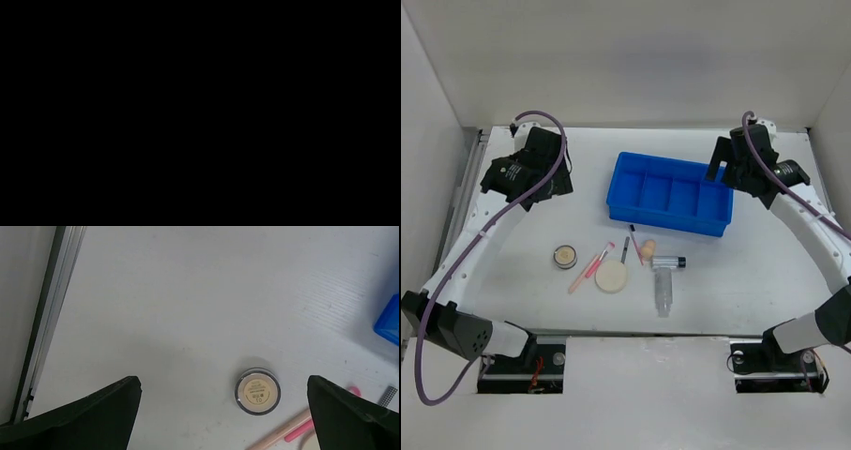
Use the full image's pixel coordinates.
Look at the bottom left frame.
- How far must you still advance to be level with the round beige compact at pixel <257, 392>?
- 11.2 cm
